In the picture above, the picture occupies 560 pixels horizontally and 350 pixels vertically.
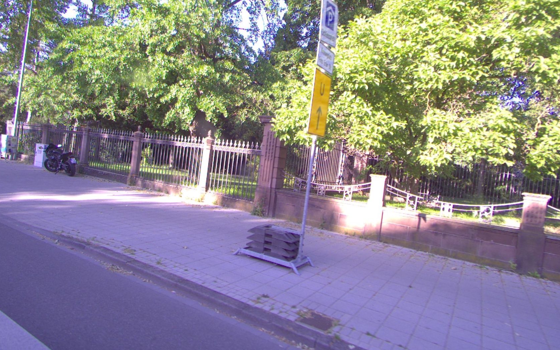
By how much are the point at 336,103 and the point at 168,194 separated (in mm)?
7062

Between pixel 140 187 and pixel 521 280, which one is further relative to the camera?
pixel 140 187

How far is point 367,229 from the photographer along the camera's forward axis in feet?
25.1

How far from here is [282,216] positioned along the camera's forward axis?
8.98 metres

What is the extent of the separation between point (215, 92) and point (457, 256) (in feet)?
28.2

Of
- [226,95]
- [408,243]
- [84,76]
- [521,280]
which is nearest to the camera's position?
[521,280]

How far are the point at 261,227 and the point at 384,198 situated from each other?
2.98 meters

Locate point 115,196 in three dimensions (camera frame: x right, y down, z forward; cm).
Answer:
(-506, 63, 1018)

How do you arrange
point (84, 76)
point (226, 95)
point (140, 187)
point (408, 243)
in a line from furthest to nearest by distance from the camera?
point (84, 76) > point (140, 187) > point (226, 95) > point (408, 243)

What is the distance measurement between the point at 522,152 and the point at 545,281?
3276 mm

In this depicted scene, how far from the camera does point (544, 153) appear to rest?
791cm

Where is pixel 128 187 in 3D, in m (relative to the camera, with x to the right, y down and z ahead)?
(-5.63, 0.44, 12.24)

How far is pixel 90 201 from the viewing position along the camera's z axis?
903cm

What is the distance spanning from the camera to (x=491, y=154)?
6071 mm

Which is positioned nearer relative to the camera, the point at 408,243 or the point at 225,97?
the point at 408,243

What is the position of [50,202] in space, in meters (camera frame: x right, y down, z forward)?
(-5.79, 0.68, 8.38)

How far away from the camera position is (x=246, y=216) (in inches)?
355

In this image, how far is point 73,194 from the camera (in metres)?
9.80

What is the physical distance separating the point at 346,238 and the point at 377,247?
0.79 metres

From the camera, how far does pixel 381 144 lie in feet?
22.5

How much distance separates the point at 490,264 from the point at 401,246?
5.56ft

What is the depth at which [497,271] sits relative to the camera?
6.10 metres

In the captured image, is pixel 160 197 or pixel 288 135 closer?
pixel 288 135
